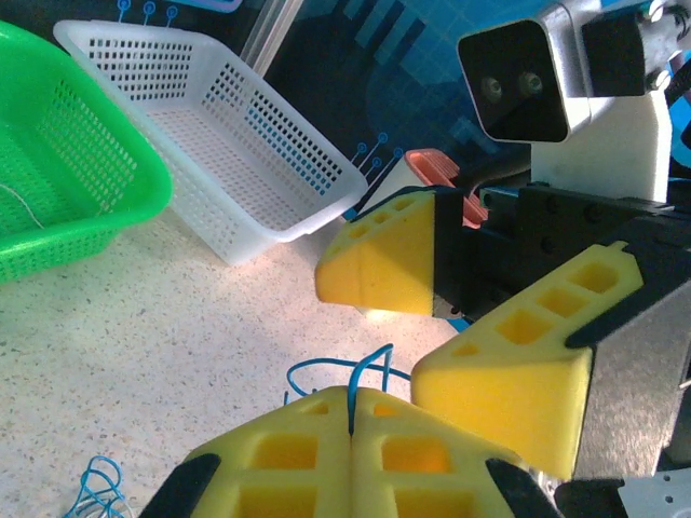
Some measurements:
distance camera to the point at (273, 154) (cm) = 65.4
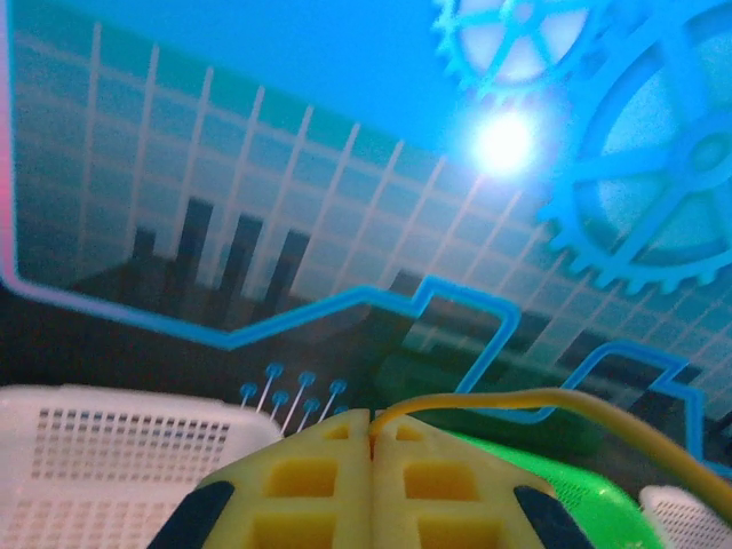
distance camera to the white perforated basket near (114, 456) (cm) = 42.1
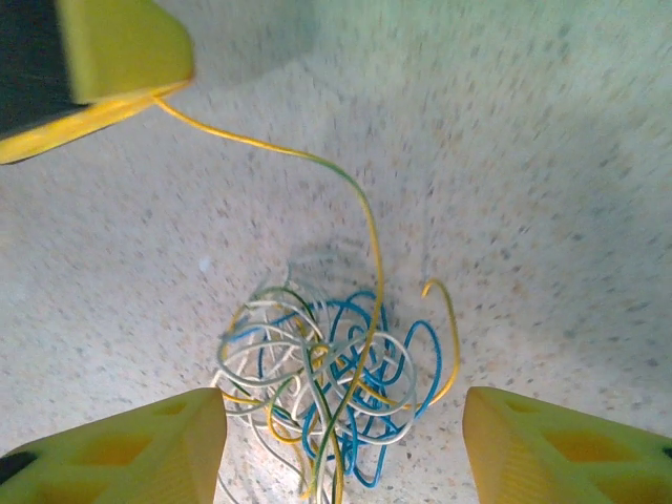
distance camera to the point at (394, 139) (cm) = 20.9
